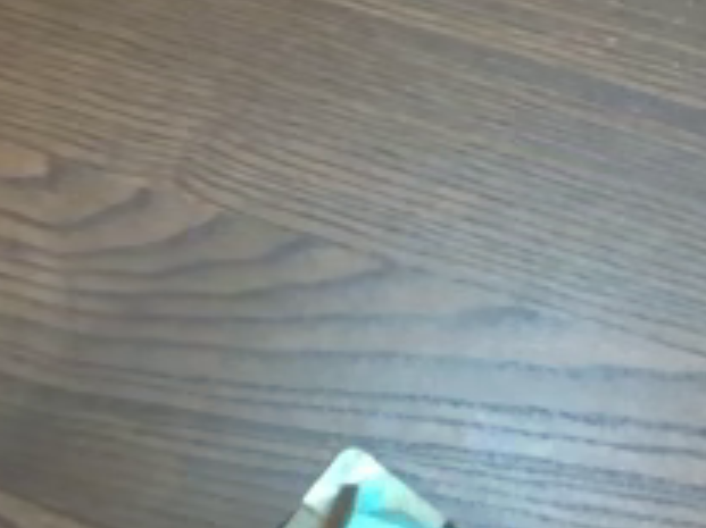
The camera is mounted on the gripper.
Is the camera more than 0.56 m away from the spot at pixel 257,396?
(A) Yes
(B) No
(B)
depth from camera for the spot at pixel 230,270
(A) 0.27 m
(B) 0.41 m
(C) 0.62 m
(B)
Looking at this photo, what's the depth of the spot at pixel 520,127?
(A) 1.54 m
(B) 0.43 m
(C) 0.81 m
(B)
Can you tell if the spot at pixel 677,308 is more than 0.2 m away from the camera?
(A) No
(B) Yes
(B)
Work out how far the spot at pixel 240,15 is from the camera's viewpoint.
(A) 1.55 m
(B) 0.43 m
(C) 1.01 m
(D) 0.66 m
(B)
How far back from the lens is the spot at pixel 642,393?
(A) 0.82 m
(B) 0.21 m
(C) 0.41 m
(C)
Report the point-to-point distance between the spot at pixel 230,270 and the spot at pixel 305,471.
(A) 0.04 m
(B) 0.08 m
(B)
